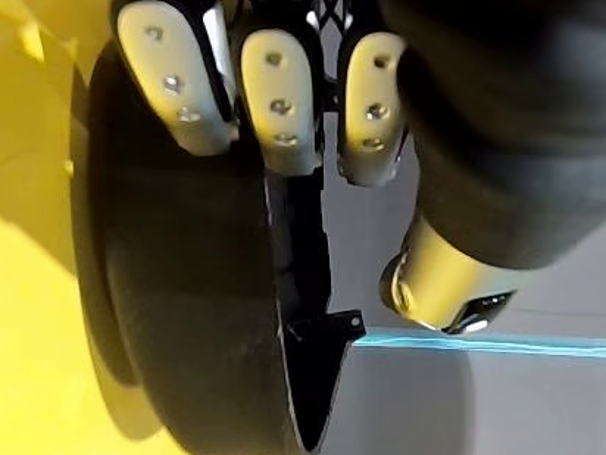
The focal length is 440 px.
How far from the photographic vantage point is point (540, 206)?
6.6cm

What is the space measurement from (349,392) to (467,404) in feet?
0.614

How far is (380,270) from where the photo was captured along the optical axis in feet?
2.175

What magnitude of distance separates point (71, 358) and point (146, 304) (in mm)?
40

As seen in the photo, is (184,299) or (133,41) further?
(184,299)

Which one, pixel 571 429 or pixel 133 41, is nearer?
pixel 133 41

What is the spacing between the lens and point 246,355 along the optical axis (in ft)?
0.384

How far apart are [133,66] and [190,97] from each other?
11mm

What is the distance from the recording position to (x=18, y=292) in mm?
121

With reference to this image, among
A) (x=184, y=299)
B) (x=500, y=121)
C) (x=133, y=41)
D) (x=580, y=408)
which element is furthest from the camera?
(x=580, y=408)

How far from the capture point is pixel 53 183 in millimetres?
133

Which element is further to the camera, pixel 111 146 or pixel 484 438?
pixel 484 438

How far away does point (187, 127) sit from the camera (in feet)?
0.334

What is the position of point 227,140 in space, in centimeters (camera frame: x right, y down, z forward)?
(-1.7, -2.0, 10.7)

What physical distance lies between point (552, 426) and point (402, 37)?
0.786m

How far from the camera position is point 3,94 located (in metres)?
0.117

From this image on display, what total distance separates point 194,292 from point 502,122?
84 mm

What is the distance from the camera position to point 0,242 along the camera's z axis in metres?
0.116

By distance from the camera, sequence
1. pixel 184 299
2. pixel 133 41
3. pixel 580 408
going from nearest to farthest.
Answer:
pixel 133 41 → pixel 184 299 → pixel 580 408

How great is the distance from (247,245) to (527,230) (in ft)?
0.213

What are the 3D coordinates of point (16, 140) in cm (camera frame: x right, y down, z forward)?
(-7.1, -2.2, 12.2)

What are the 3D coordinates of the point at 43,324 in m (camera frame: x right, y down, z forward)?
(-0.069, 0.026, 0.128)

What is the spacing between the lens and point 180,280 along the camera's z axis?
4.54 inches
